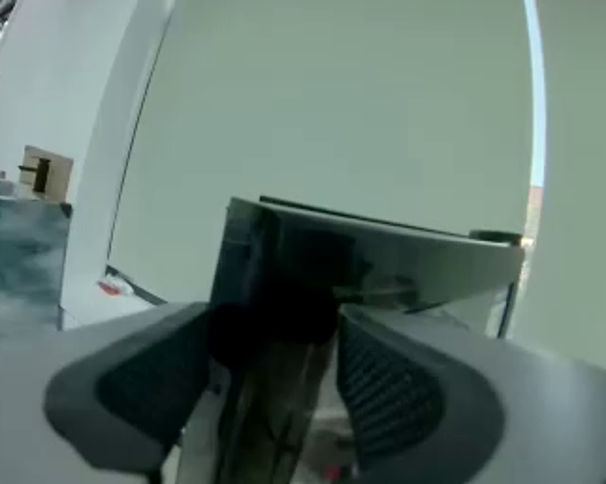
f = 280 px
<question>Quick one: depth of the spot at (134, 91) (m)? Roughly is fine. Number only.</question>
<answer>1.12</answer>
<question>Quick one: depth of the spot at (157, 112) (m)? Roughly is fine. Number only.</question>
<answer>1.15</answer>
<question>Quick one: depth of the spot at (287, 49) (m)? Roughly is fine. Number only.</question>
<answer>0.96</answer>
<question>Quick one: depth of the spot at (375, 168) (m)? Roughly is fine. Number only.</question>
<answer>0.94</answer>
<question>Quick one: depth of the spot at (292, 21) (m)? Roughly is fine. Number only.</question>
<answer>0.94</answer>
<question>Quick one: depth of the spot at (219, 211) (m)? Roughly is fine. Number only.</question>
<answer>1.11</answer>
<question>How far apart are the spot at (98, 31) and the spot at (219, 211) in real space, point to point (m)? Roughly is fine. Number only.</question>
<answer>1.19</answer>
